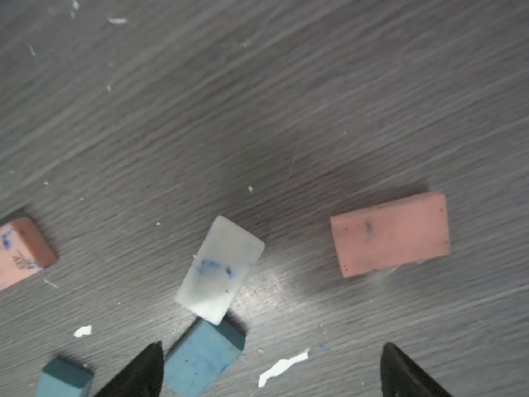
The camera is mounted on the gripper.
Input: Pick the item nearer the photo's right edge: the pink eraser @ (390, 235) or the white eraser @ (221, 268)?
Output: The pink eraser
Input: Suppose an object were set at the exact midpoint of the pink eraser @ (390, 235) and the blue eraser @ (203, 359). Would it show up left of the pink eraser @ (390, 235) in the image?
Output: Yes
